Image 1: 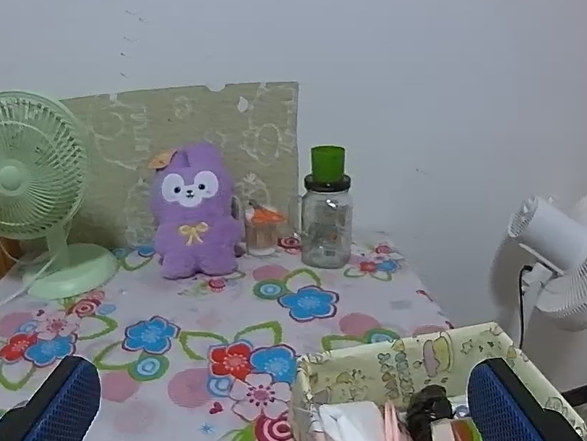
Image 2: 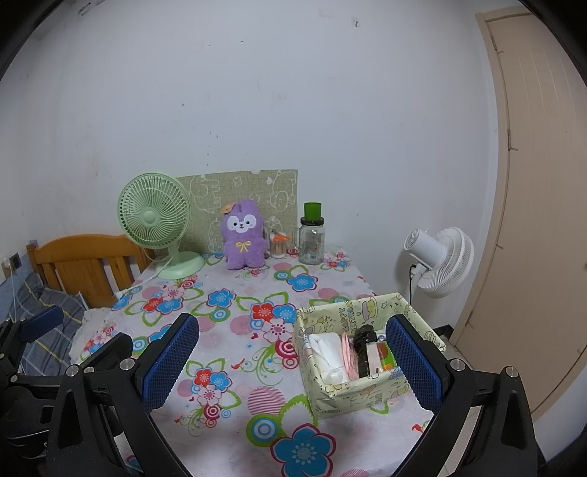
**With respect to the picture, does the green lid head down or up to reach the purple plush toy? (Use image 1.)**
down

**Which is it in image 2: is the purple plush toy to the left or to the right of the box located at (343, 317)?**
left

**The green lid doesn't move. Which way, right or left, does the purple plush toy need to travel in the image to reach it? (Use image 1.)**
right

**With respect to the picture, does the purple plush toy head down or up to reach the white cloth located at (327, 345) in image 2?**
down

